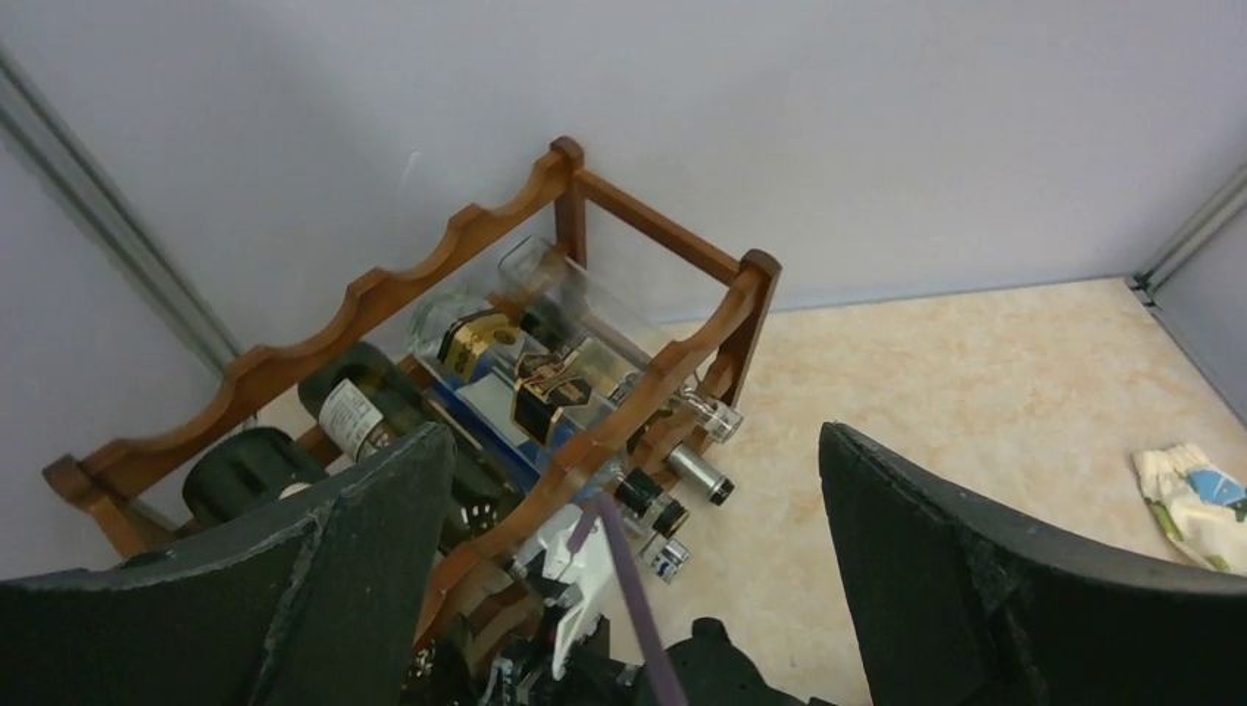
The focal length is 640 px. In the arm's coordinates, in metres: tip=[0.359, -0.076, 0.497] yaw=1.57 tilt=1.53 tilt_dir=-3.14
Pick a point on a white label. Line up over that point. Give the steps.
White label: at (352, 418)
Where the gripper would land: (613, 669)
Gap right in the image ~ -0.198 m
Gap up in the image ~ 0.174 m
Image right, in the arm's axes = (cos(yaw), sin(yaw)) = (cos(1.57), sin(1.57)) = (0.001, 1.000)
Image up, in the arm's axes = (-sin(yaw), cos(yaw)) = (-1.000, 0.001)
Move = gap right * image right + gap up * image up = -0.198 * (0.001, 1.000) + 0.174 * (-1.000, 0.001) = (-0.174, -0.198) m
New position = tip + move = (0.359, -0.076) + (-0.174, -0.198) = (0.185, -0.274) m
Length of the move = sqrt((-0.174)**2 + (-0.198)**2) = 0.264 m
Lined up already (within 0.02 m)? 0.264 >= 0.02, so no
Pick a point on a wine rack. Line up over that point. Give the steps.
Wine rack: at (102, 481)
Where the gripper would land: (613, 669)
Gap right in the image ~ -0.305 m
Gap up in the image ~ 0.090 m
Image right, in the arm's axes = (cos(yaw), sin(yaw)) = (cos(1.57), sin(1.57)) = (0.001, 1.000)
Image up, in the arm's axes = (-sin(yaw), cos(yaw)) = (-1.000, 0.001)
Move = gap right * image right + gap up * image up = -0.305 * (0.001, 1.000) + 0.090 * (-1.000, 0.001) = (-0.090, -0.305) m
New position = tip + move = (0.359, -0.076) + (-0.090, -0.305) = (0.269, -0.381) m
Length of the move = sqrt((-0.090)**2 + (-0.305)**2) = 0.318 m
Lined up already (within 0.02 m)? 0.318 >= 0.02, so no
